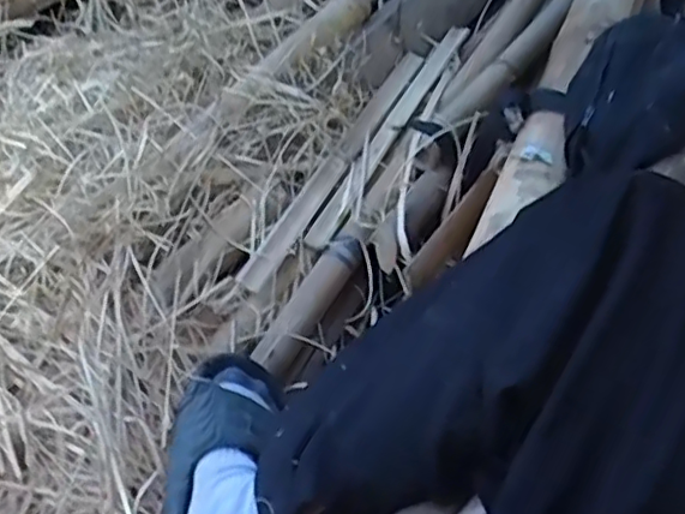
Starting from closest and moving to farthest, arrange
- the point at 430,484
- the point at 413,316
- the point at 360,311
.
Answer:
the point at 430,484 → the point at 413,316 → the point at 360,311

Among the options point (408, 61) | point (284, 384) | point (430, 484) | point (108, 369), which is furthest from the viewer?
point (408, 61)

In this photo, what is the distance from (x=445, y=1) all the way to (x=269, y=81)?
321 mm

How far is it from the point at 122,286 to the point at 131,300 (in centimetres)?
2.2

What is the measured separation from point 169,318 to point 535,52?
0.644m

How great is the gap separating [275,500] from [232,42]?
0.715 m

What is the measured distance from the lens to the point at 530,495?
46.3 centimetres

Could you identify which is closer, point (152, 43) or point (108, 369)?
point (108, 369)

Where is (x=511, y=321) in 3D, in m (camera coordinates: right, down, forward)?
(0.106, 0.040, 0.455)

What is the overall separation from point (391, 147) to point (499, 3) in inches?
15.12

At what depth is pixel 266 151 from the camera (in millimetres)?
877

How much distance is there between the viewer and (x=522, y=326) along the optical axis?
0.450 metres

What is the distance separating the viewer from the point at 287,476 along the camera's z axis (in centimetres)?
52.5

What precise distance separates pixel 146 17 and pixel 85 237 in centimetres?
59.7

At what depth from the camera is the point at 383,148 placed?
0.883 m

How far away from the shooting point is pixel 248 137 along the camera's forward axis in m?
0.875

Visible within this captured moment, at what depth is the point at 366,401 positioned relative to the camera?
0.520m

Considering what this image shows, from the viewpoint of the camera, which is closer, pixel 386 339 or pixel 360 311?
pixel 386 339

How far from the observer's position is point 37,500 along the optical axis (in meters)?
0.641

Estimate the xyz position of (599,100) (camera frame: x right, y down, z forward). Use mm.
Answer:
(241, -147, 687)

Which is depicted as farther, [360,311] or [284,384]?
[360,311]

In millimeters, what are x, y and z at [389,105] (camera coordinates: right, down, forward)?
(63, -206, 976)

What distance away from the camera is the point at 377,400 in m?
0.513
